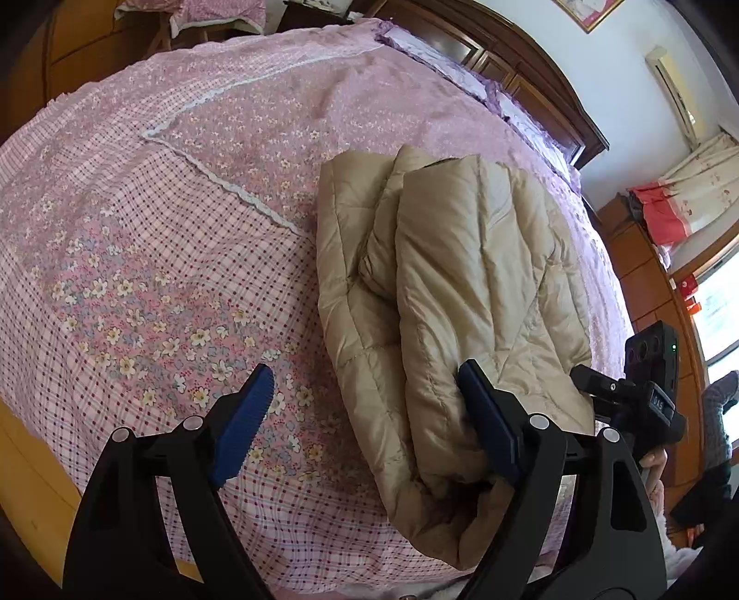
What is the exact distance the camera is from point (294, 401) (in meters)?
0.15

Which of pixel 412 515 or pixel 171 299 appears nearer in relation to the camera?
pixel 412 515

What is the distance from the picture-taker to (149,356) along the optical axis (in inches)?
4.63

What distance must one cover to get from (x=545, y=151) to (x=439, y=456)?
174.1cm

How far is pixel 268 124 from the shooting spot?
0.25 m

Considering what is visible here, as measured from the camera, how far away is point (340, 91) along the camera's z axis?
0.38 m

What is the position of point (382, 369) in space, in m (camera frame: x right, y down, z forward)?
(0.008, 0.034, 0.126)

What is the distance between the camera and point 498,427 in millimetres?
72

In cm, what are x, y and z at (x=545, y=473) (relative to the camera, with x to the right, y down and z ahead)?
(4.4, 4.3, 4.8)

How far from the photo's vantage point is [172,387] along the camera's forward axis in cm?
11.8

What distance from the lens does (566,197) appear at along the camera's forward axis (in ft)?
3.23

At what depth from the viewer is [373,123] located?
0.37m

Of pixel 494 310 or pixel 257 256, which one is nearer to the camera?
pixel 494 310

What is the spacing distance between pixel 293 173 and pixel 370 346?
182 mm

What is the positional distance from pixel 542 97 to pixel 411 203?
6.655 ft

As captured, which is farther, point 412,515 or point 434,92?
point 434,92

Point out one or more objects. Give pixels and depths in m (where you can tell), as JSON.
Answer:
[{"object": "beige quilted puffer jacket", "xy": [461, 258], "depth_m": 0.121}, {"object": "dark wooden headboard", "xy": [508, 60]}, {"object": "pink floral bedspread", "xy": [139, 231], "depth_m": 0.139}, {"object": "cloth-covered stand", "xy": [218, 15]}]
